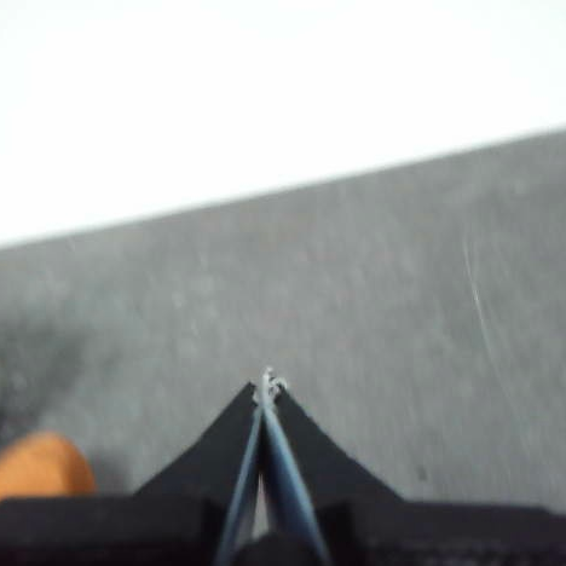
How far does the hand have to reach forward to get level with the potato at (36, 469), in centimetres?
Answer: 12.5 centimetres.
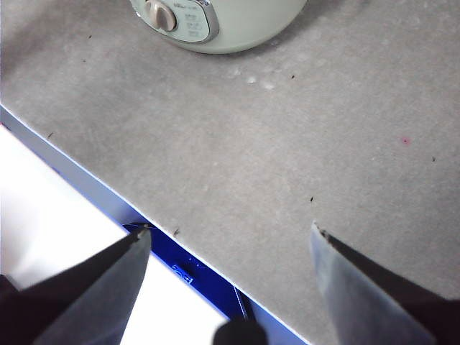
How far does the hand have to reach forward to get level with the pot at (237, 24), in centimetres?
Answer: 28.9 centimetres.
